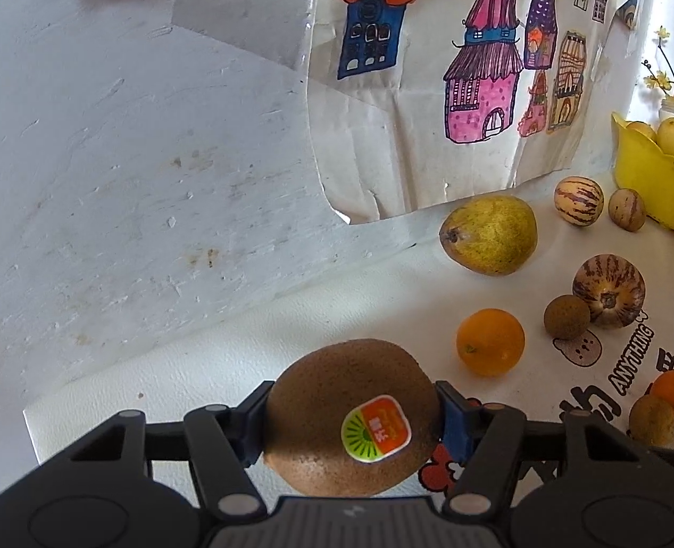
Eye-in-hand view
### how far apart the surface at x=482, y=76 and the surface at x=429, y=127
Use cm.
That's roughly 5.8 cm.

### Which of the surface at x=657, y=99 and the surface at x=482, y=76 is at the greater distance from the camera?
The surface at x=657, y=99.

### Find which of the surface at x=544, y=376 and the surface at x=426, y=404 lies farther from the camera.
The surface at x=544, y=376 is the farther one.

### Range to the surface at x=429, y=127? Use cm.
Roughly 21.8 cm from the viewpoint.

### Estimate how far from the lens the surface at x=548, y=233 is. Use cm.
It's roughly 31.5 cm from the lens.

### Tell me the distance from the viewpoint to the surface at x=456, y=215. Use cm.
About 23.7 cm.

